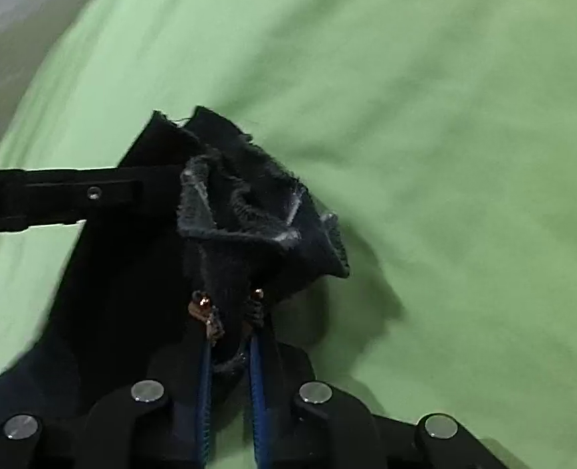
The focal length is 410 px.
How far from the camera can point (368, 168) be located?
0.163 m

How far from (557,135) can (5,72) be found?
570 mm

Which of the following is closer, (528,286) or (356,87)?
(528,286)

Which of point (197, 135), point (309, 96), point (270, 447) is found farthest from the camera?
point (309, 96)

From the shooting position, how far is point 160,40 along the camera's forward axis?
28.8 centimetres

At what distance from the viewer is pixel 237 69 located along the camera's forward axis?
229 mm

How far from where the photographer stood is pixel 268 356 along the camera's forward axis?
97mm

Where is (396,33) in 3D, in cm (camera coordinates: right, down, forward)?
(5.4, -9.3, 17.3)

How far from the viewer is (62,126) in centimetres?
34.8

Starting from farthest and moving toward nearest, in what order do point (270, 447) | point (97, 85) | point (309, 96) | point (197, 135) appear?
1. point (97, 85)
2. point (309, 96)
3. point (197, 135)
4. point (270, 447)

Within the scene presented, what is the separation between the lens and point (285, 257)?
0.373 ft

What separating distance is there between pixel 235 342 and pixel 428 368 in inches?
2.60

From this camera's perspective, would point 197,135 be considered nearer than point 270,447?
No

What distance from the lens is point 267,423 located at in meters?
0.076

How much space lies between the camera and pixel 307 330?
6.09 inches

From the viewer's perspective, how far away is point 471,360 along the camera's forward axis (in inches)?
4.74

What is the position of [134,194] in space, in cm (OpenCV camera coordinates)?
(-5.2, -1.3, 13.2)

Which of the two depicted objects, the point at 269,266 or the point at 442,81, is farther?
the point at 442,81

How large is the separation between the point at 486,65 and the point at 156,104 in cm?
21.4

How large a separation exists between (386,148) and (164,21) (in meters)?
0.241

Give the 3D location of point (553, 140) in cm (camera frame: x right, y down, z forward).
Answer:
(9.7, -3.1, 12.2)
